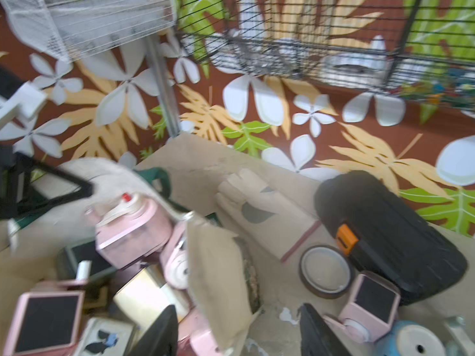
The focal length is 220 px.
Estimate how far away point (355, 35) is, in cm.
36.7
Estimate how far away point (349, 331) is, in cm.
32.3
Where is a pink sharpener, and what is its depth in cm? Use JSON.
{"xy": [368, 304], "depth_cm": 29.4}
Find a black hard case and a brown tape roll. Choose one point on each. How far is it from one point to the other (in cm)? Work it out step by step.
Black hard case: pixel (391, 233), depth: about 37.3 cm
Brown tape roll: pixel (326, 270), depth: about 40.7 cm
Gap across the image: about 12.2 cm
Depth gap = 40.7 - 37.3 = 3.4 cm
Straight-line distance = sqrt(gap across the image^2 + depth gap^2) = sqrt(12.2^2 + 3.4^2) = 12.7 cm
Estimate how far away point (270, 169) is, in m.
0.614
